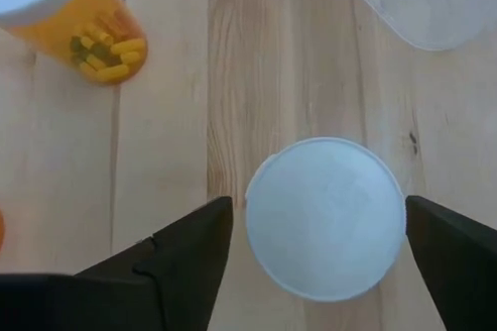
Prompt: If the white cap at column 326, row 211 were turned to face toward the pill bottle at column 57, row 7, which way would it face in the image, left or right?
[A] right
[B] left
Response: [B] left

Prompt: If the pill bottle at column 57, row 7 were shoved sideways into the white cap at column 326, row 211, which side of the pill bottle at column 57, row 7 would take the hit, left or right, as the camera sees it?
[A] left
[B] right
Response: [B] right

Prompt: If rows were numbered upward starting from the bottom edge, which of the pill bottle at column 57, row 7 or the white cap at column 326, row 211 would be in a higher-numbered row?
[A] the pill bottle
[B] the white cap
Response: [A] the pill bottle

